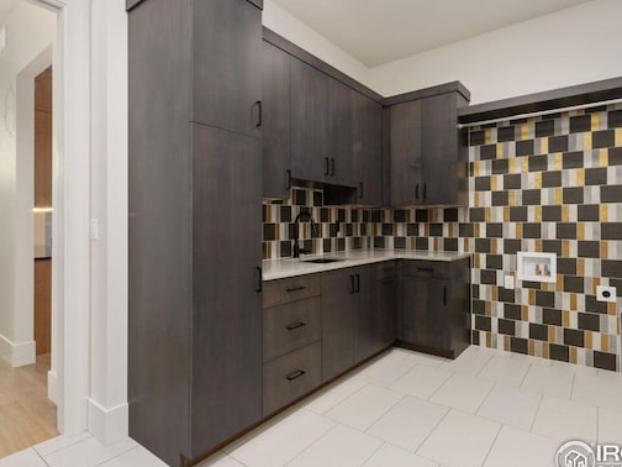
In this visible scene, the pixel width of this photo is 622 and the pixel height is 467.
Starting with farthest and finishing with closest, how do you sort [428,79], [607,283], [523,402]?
[428,79], [607,283], [523,402]

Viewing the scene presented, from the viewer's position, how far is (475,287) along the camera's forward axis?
11.4 ft

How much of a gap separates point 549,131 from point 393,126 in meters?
1.32

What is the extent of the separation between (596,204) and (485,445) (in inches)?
85.0

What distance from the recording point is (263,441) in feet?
6.32

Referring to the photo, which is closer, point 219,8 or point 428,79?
point 219,8

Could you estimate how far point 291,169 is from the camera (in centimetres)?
263

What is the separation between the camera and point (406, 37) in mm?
3512

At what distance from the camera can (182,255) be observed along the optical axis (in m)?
1.67

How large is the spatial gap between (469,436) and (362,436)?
22.8 inches

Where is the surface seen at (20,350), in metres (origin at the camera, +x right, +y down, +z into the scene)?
(-2.38, 0.96, 3.01)

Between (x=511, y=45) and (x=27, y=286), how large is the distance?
4666mm

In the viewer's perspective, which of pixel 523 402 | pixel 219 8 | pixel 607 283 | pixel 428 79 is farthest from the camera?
pixel 428 79

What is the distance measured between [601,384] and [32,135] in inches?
191

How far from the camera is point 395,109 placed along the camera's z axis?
3.57 meters

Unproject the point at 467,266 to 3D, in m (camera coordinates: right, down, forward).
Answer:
(1.46, 0.31, 3.43)

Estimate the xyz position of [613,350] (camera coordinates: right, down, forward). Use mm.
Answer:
(2353, 908, 2833)

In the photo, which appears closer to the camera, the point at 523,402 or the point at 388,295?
the point at 523,402

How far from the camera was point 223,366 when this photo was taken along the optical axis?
178 centimetres

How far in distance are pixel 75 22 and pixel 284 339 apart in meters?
2.08

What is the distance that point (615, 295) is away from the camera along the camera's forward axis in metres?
2.84

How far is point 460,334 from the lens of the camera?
3276 mm

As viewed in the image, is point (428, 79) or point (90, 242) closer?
point (90, 242)
